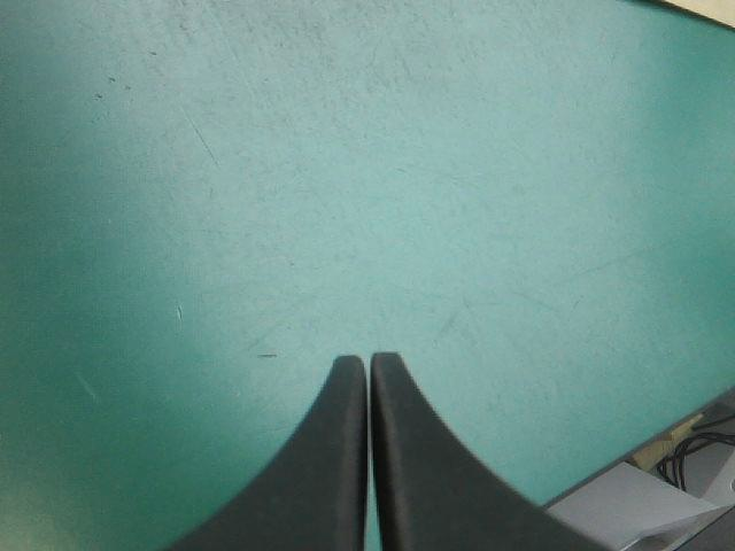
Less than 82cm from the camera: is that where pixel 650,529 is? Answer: Yes
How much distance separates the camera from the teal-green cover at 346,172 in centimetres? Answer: 34.2
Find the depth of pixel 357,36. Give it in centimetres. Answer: 37.7
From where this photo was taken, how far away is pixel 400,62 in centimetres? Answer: 37.5
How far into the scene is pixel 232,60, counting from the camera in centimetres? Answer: 35.6
